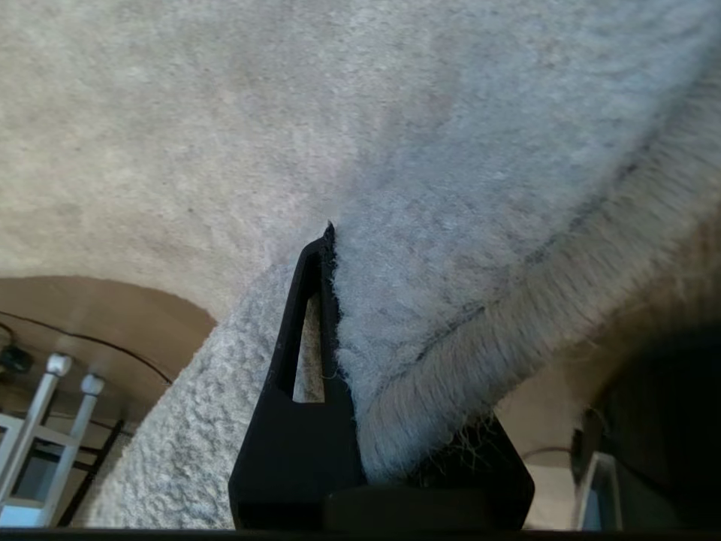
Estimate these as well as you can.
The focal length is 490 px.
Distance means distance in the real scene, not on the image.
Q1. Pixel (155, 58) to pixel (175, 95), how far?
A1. approx. 0.022 metres

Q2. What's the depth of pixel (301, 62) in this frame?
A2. approx. 0.244 metres

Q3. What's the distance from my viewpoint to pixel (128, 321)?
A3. approx. 0.675 metres

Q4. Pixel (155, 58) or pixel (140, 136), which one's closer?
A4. pixel (155, 58)

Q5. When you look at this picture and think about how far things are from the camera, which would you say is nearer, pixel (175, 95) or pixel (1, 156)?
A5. pixel (175, 95)

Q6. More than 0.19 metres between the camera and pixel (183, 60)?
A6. yep

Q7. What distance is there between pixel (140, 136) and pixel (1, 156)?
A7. approx. 0.136 metres

